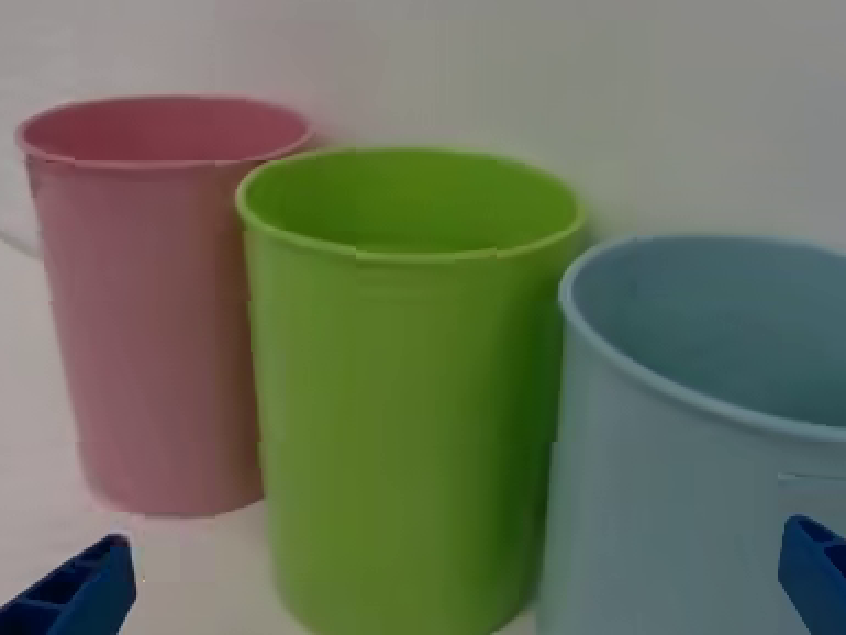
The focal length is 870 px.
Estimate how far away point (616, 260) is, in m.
0.355
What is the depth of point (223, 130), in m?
0.549
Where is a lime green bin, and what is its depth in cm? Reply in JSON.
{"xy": [407, 352], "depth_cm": 35.2}
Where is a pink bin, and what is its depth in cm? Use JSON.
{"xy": [141, 236], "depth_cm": 43.1}
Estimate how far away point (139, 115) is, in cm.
53.7
